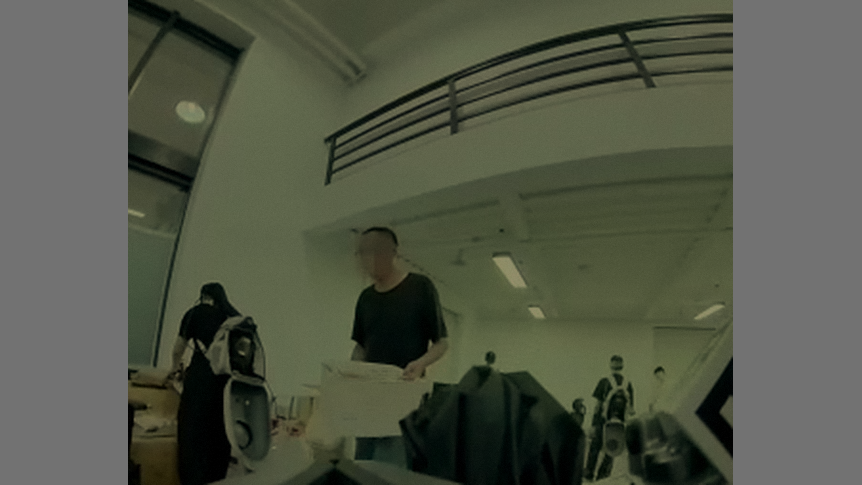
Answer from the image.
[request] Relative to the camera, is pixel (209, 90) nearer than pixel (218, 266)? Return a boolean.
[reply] False
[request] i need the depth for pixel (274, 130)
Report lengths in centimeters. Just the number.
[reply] 279
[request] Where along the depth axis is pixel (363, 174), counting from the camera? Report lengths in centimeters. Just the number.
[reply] 268
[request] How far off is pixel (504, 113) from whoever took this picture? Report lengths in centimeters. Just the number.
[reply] 243
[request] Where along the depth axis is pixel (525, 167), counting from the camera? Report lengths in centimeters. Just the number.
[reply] 198
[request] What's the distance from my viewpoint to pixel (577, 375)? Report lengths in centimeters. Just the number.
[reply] 530
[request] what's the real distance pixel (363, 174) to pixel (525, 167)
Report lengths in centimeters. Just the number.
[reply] 140
